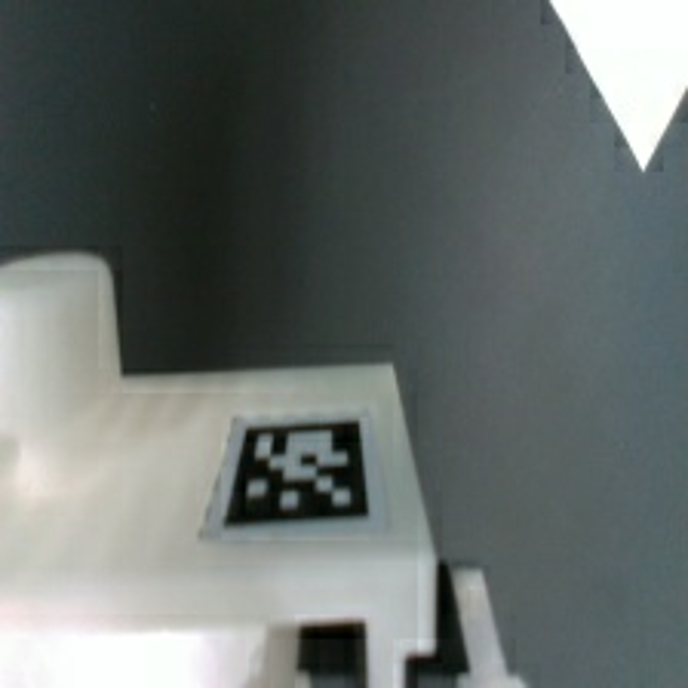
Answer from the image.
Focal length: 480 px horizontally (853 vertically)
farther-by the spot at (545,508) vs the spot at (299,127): 42 millimeters
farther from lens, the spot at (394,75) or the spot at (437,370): the spot at (437,370)
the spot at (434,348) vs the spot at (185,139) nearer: the spot at (185,139)
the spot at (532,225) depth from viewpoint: 167 millimeters
